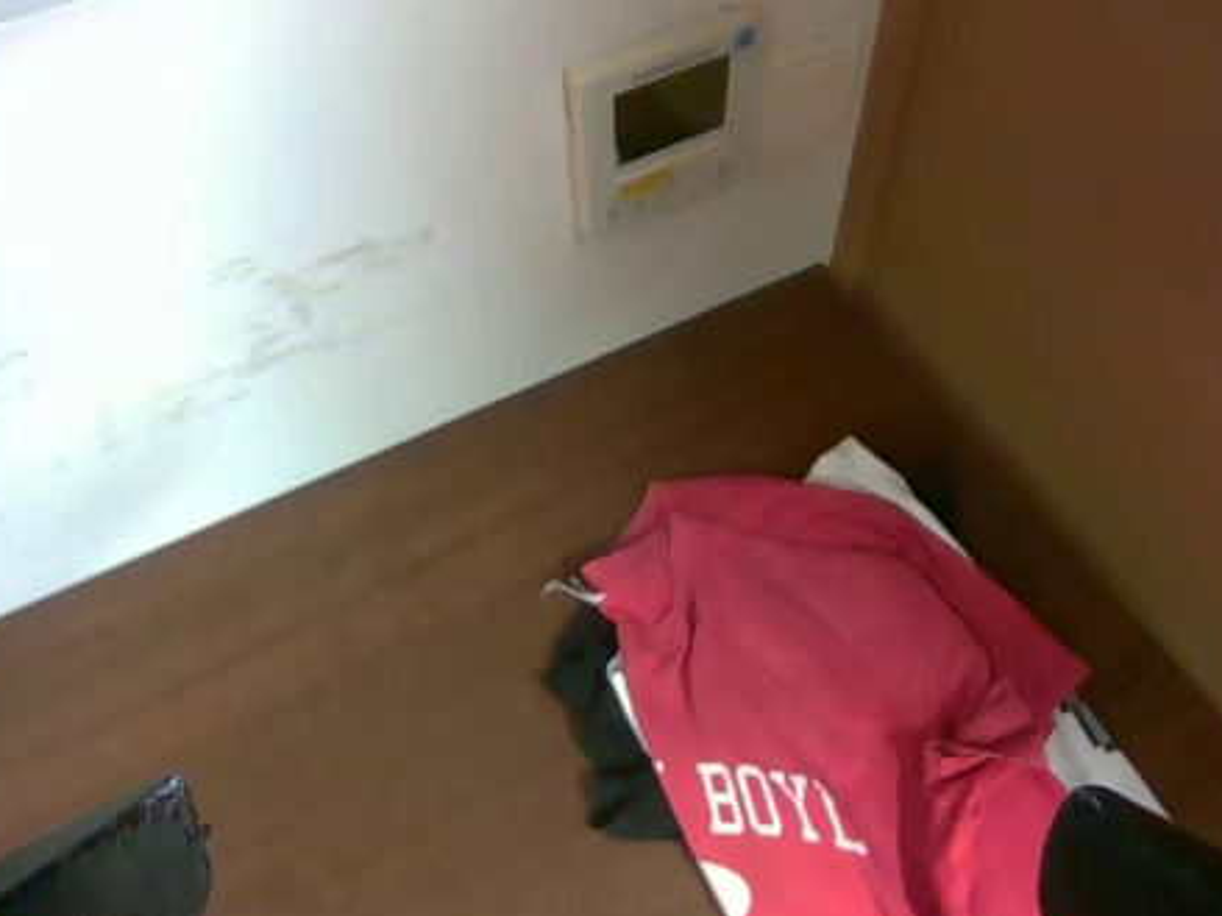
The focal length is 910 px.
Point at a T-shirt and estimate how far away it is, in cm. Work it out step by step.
Pixel: (847, 680)
Edges: (647, 740), (1042, 740)
Apparent size = 1042 − 647 = 395 px
Physical size ≈ 23.7 cm
Depth = focal length × physical size ÷ apparent size = 910 × 23.7 ÷ 395 = 54.6 cm
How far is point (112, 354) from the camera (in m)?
0.509
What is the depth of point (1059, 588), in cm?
63.4
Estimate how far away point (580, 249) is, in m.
0.630
